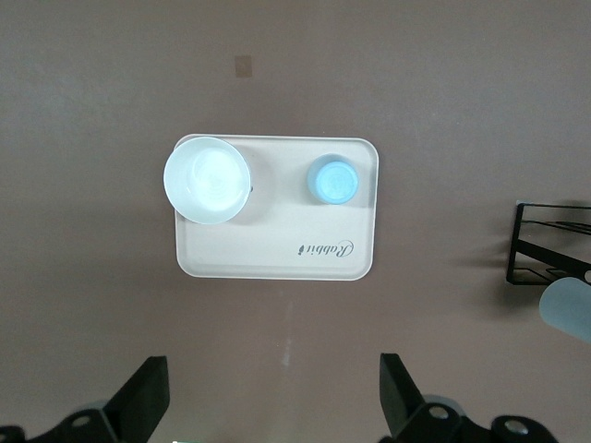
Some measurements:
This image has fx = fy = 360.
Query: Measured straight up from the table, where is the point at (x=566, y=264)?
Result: 12.3 cm
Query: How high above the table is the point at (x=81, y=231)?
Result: 0.0 cm
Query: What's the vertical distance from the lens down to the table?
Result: 55.0 cm
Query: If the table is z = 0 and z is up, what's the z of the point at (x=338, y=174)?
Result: 9.0 cm
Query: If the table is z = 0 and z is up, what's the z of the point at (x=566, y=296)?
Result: 11.2 cm
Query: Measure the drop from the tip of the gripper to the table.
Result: 40.0 cm
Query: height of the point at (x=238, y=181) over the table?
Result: 2.1 cm
